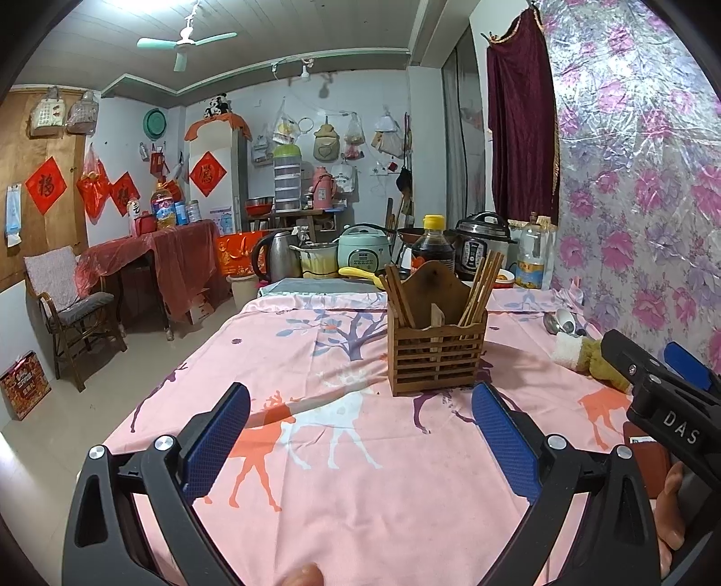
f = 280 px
lens-to-surface at (400, 481) distance = 27.1 cm.
the surface at (208, 363) depth value = 49.1 cm.
the surface at (428, 148)/the surface at (400, 218) closer to camera = The surface at (428, 148).
the surface at (291, 311) vs the surface at (472, 486) nearer = The surface at (472, 486).
estimated 3D distance, the surface at (208, 363) to the surface at (400, 218) = 231.3 cm.
camera-to-surface at (347, 486) distance = 26.6 cm.
3D distance between the surface at (428, 148) and the surface at (291, 311) = 211.9 cm.
